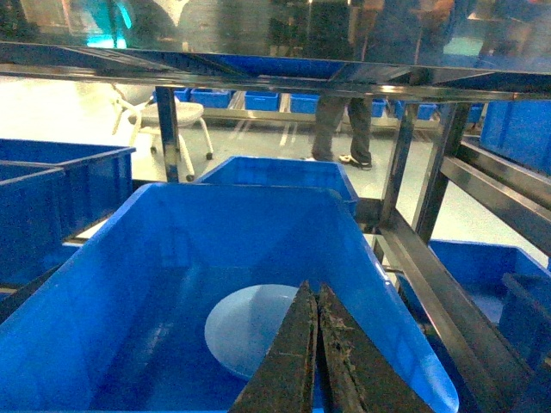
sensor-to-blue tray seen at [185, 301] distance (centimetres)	56
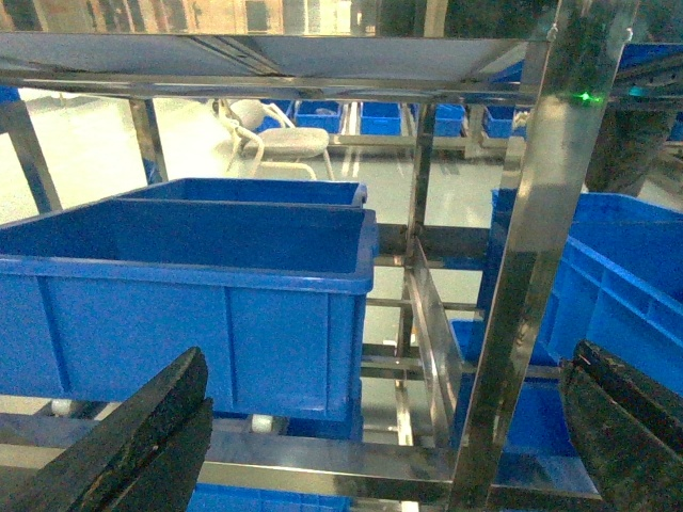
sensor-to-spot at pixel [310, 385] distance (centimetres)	45
